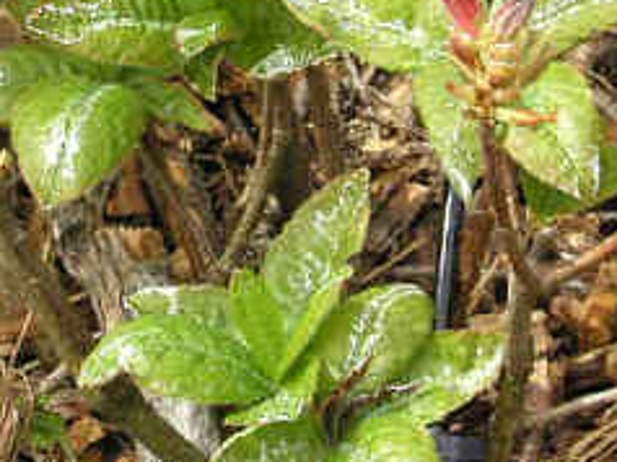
sensor-to-green leaf @ column 177, row 362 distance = 27 inches.
est. distance the green leaf @ column 177, row 362 to the spot at pixel column 314, row 336 = 2 inches.
the spot at pixel column 377, row 395 camera distance = 28 inches.
